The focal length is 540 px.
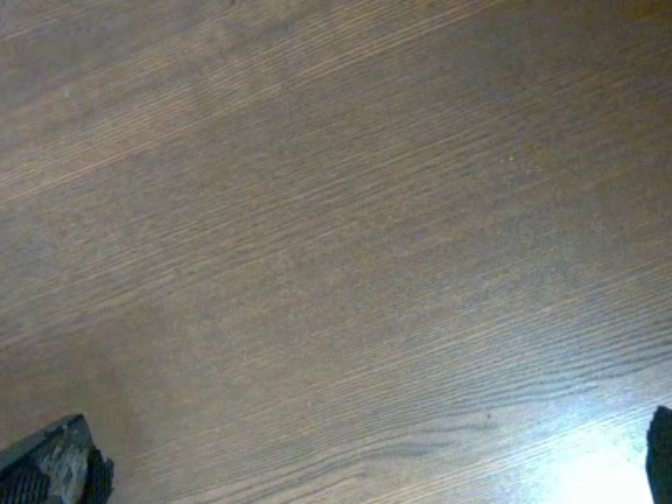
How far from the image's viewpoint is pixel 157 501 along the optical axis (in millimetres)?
383

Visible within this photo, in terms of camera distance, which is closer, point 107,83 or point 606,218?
point 606,218

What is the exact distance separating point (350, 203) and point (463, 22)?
151mm

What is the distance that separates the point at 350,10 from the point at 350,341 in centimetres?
23.5

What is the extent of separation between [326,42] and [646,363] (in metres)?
0.318

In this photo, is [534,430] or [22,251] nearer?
[534,430]

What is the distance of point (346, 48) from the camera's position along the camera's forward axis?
0.379 metres

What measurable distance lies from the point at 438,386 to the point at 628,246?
0.164 m

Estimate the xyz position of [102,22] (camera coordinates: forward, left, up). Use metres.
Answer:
(0.390, 0.169, 0.167)

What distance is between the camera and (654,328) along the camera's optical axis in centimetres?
36.3

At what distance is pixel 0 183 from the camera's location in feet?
1.291

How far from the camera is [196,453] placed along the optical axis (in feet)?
1.253

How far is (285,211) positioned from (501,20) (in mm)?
204

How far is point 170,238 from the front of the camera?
0.385 m

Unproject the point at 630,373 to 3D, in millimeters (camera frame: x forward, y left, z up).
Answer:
(364, -205, -84)

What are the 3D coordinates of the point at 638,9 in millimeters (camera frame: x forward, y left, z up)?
(366, -213, 171)

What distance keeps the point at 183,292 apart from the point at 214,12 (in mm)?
202

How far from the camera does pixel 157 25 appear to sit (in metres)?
0.388

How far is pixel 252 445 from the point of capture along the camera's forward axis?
1.245 ft

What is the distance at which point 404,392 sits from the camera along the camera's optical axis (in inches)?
14.70
